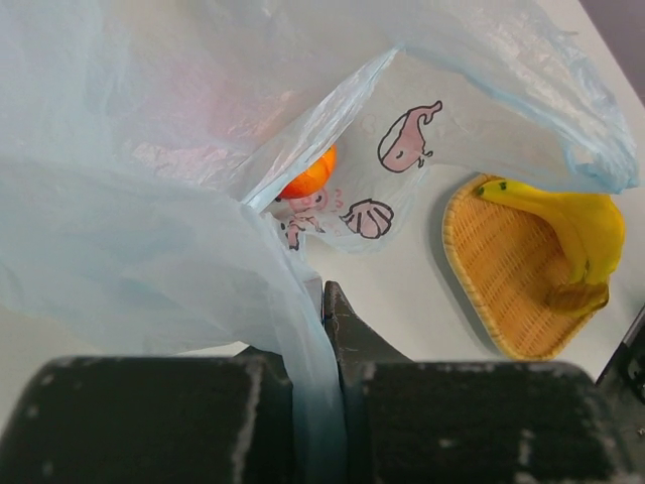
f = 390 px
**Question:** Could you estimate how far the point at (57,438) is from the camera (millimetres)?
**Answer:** 31 mm.

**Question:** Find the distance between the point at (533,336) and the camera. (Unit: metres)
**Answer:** 0.401 m.

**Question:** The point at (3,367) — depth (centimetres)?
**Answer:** 24.8 cm.

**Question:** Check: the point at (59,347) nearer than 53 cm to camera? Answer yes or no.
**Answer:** Yes.

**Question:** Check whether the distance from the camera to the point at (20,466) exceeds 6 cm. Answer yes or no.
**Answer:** No.

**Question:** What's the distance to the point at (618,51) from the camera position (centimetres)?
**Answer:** 58.1 cm.

